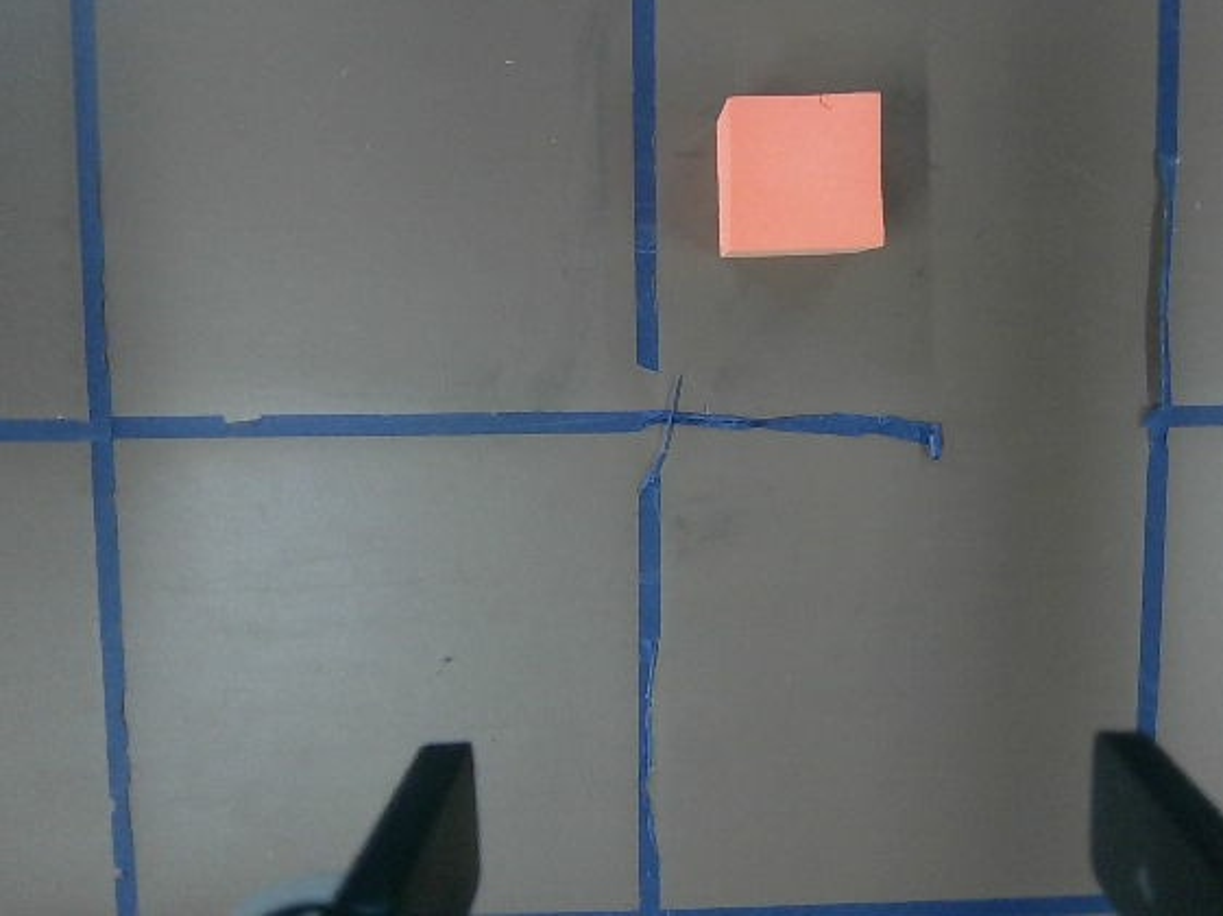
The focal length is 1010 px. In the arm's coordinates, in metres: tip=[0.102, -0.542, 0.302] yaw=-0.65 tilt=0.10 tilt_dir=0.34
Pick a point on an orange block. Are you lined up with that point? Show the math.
Orange block: at (796, 153)
Going straight down, the gripper lands at: (700, 505)
Offset right in the image ≈ 0.039 m
Offset up in the image ≈ 0.145 m
Image right, in the arm's axes = (cos(yaw), sin(yaw)) = (cos(-0.65), sin(-0.65)) = (0.796, -0.605)
Image up, in the arm's axes = (-sin(yaw), cos(yaw)) = (0.605, 0.796)
Move = offset right * image right + offset up * image up = 0.039 * (0.796, -0.605) + 0.145 * (0.605, 0.796) = (0.119, 0.092) m
New position = tip + move = (0.102, -0.542) + (0.119, 0.092) = (0.221, -0.450) m
Length of the move = sqrt(0.119^2 + 0.092^2) = 0.150 m
Lined up (within 0.02 m)? 0.150 >= 0.02, so no
